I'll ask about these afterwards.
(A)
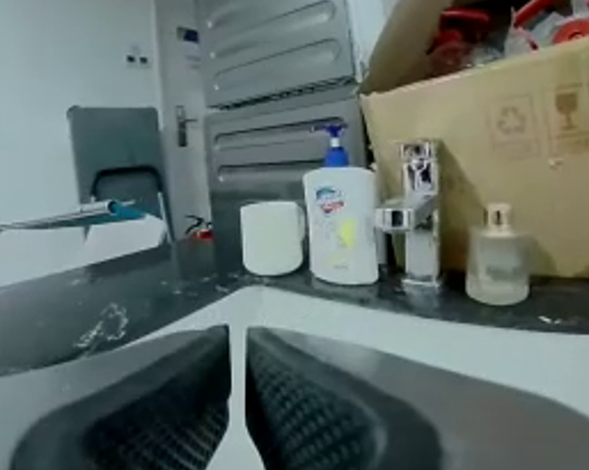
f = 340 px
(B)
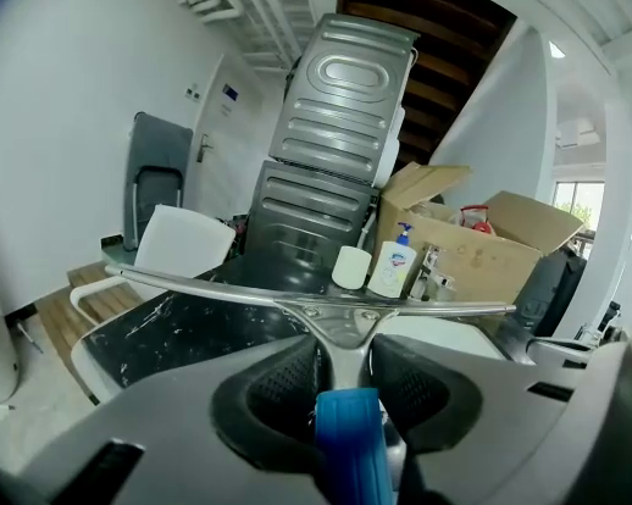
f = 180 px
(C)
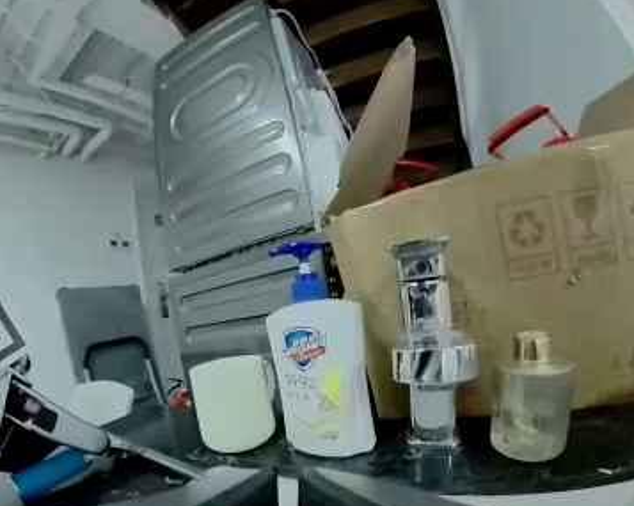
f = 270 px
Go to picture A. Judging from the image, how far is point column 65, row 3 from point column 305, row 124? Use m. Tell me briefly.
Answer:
Close to 2.19 m.
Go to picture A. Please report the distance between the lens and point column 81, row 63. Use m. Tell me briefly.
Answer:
Depth: 1.86 m.
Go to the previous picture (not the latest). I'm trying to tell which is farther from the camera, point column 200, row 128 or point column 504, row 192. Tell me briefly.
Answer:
Point column 200, row 128 is the farther one.
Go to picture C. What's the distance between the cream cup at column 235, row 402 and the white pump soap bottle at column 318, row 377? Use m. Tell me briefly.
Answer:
That's roughly 0.10 m.
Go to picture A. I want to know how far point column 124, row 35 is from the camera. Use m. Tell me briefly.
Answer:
Somewhere near 2.09 m.
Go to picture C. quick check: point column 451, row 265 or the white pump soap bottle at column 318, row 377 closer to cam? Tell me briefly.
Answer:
That would be the white pump soap bottle at column 318, row 377.
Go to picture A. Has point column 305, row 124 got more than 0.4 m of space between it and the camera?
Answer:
yep
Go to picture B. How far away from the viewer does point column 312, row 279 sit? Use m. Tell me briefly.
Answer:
0.48 m from the camera.
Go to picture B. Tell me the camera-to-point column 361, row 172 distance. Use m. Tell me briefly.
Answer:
Roughly 0.72 m from the viewpoint.
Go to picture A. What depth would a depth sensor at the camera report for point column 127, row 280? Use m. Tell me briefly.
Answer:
About 0.50 m.
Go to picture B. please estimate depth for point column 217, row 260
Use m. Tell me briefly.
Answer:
I'd say 0.60 m.
